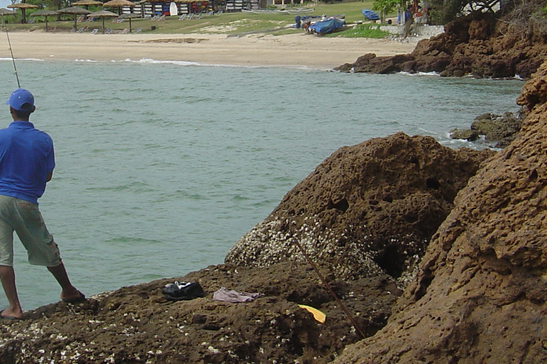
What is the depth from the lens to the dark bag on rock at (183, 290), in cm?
524.6
